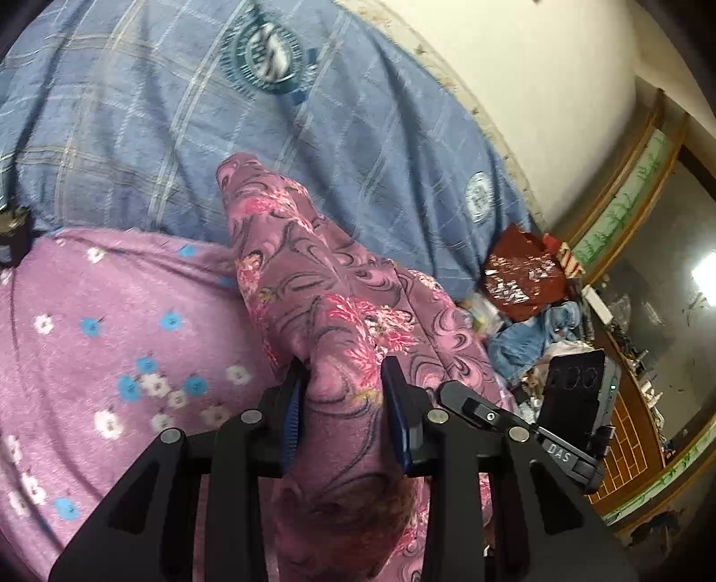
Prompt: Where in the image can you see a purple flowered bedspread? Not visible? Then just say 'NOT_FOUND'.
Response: x=112, y=340

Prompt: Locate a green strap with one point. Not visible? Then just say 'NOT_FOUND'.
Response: NOT_FOUND

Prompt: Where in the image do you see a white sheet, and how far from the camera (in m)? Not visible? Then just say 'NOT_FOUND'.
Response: NOT_FOUND

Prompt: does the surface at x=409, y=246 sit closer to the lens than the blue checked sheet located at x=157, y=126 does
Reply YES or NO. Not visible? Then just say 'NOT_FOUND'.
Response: NO

